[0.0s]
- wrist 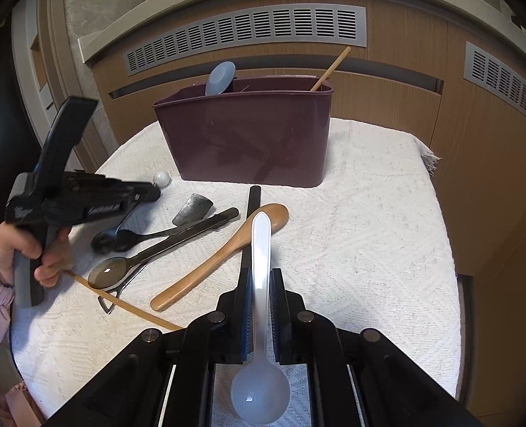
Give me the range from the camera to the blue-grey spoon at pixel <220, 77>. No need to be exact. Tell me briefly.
It's 0.22 m away.
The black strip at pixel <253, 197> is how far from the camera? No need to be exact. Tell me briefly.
It's roughly 0.22 m from the lens.
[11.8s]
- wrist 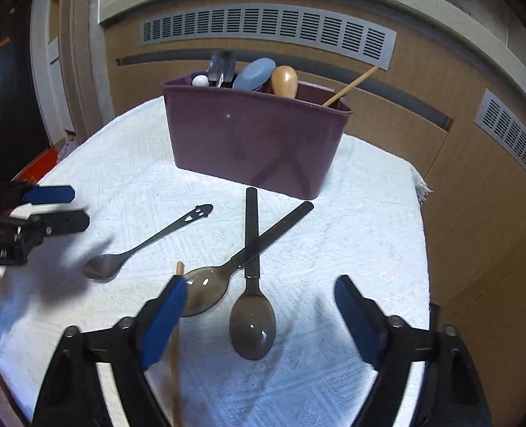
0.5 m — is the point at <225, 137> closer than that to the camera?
yes
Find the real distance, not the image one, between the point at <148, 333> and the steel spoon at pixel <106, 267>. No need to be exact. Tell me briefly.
~0.13 m
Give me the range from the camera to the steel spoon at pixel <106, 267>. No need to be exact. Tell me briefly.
It's 0.15 m away.
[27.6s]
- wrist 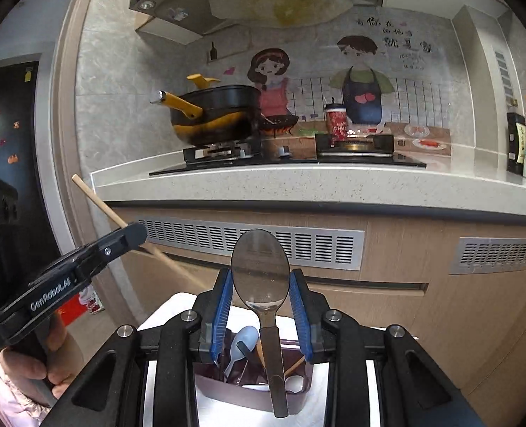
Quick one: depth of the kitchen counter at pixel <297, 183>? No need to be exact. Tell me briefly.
Maybe 0.33 m.
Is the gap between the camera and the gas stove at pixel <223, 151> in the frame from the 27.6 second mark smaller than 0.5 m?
no
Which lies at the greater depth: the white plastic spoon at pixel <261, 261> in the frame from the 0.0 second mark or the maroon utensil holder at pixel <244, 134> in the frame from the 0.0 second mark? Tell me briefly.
It would be the maroon utensil holder.
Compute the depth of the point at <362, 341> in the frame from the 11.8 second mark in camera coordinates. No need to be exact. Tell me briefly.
About 0.07 m.
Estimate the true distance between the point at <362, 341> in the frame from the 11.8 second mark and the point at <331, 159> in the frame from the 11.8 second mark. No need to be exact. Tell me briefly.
Roughly 0.16 m in a straight line.
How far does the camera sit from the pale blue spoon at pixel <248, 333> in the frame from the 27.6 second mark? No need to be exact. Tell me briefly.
That's 0.28 m.
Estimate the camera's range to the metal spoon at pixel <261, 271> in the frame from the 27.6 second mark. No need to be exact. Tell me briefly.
0.13 m or so.
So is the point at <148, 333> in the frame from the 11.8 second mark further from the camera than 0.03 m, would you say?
yes
